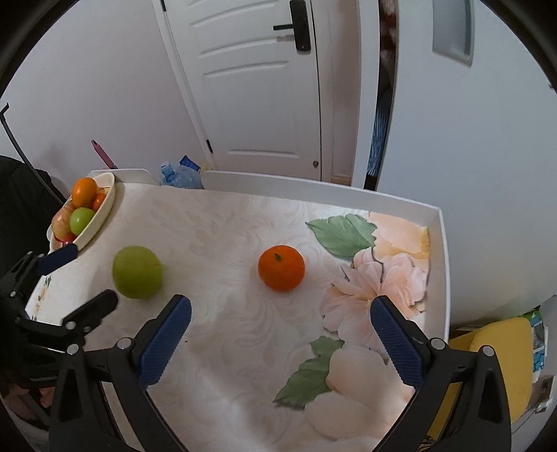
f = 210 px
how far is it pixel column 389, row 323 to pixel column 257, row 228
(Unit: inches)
6.4 inches

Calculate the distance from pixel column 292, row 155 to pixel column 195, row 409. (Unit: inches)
49.3 inches

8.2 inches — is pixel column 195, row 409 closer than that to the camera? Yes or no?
yes

